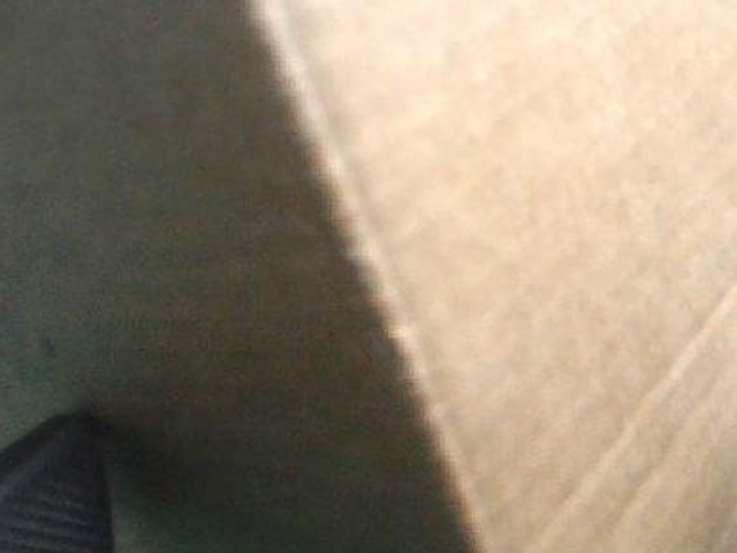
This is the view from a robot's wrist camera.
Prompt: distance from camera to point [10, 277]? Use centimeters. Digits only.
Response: 12.1

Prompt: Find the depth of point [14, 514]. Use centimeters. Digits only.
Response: 10.1

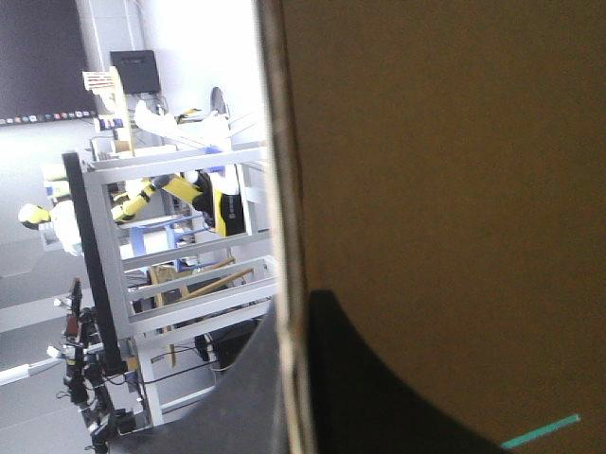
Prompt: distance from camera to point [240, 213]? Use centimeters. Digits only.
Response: 319.4

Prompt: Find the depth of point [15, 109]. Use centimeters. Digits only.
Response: 394.8

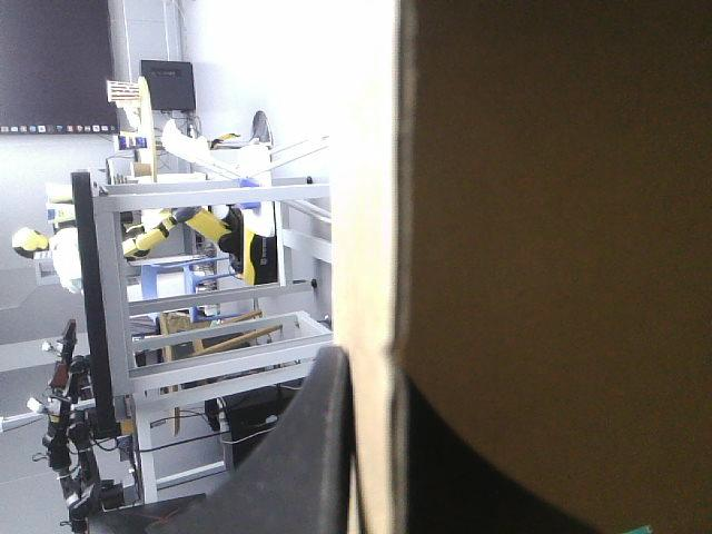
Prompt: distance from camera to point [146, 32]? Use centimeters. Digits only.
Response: 435.1

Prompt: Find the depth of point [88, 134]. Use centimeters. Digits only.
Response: 423.1

